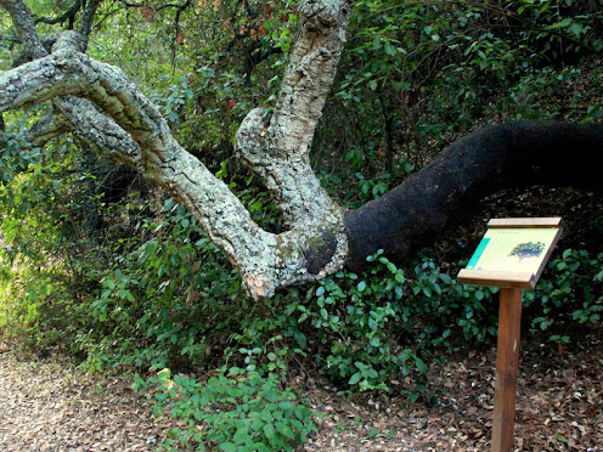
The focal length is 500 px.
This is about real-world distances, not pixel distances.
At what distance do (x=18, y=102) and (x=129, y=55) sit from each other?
12.0 feet

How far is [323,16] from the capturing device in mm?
3390

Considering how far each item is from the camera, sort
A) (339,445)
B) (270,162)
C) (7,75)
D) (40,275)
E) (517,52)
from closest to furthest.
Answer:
(7,75), (339,445), (270,162), (517,52), (40,275)

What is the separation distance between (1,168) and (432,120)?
3617mm

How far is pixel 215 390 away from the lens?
2733 millimetres

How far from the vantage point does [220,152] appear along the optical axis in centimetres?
492

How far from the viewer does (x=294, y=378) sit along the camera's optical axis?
3456mm

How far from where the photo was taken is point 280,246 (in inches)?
131

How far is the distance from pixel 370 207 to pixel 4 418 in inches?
128

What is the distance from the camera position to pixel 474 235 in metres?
4.40

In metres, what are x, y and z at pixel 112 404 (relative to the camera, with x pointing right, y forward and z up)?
(-1.47, 3.89, -1.39)

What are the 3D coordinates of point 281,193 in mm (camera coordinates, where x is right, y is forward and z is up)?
(-144, 3560, 230)

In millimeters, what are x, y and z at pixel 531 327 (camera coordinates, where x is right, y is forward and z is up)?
(1638, 3597, -722)

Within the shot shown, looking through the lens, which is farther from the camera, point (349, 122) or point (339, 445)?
point (349, 122)

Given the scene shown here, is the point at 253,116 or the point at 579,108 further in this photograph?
the point at 579,108

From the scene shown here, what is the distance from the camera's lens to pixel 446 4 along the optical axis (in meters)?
3.89

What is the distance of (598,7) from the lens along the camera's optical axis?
4331 mm

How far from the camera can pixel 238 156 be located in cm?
364

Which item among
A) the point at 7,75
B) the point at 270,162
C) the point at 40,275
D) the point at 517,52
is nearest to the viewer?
the point at 7,75

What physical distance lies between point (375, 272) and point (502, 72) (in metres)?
2.22

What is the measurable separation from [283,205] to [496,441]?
1.95 meters

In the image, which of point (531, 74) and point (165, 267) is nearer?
point (165, 267)

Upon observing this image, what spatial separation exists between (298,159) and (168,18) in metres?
3.07
